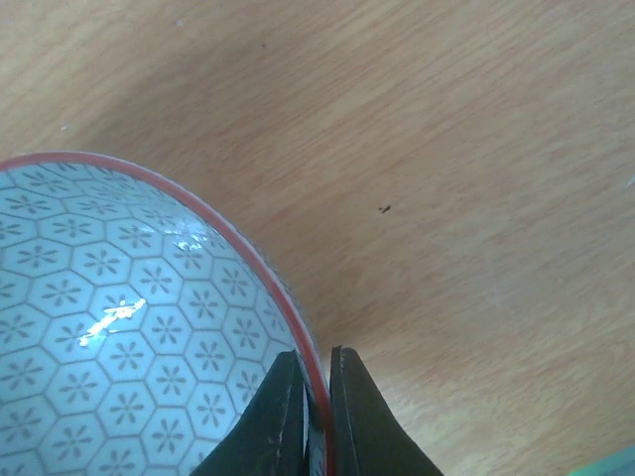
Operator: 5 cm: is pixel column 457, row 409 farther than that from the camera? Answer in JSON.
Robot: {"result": true}
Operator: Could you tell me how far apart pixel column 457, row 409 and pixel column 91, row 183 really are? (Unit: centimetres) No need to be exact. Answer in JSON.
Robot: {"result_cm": 13}
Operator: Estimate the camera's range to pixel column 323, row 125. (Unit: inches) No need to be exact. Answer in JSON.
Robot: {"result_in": 5}
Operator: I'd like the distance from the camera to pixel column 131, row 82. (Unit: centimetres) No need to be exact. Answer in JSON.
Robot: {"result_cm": 14}
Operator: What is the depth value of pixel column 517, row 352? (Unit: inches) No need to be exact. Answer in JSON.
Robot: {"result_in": 5}
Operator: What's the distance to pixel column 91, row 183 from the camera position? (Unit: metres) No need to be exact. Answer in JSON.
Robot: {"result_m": 0.10}
